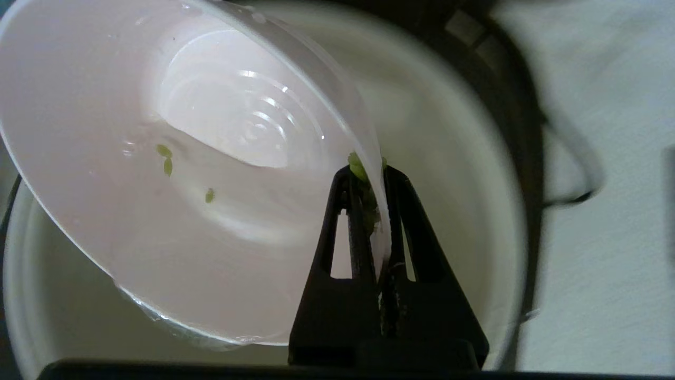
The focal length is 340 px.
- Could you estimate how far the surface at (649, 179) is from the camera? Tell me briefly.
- About 34.6cm.
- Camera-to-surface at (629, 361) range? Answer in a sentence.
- Its depth is about 32.0cm.
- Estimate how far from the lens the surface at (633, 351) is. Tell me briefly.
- Looks like 32.0cm.
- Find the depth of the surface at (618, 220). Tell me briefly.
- Estimated at 34.0cm.
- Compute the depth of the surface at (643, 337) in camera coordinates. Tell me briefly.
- 32.3cm or so.
